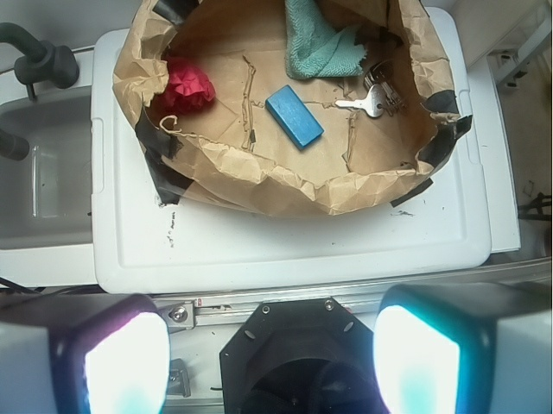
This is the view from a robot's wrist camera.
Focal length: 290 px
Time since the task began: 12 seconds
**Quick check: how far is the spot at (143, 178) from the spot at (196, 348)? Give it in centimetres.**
18.0

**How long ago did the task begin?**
The task began 12 seconds ago.

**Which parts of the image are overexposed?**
The glowing gripper fingertips

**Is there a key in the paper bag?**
Yes, there is.

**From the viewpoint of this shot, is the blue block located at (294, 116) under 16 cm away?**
no

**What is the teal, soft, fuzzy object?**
A cloth

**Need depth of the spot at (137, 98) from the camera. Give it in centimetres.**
19.1

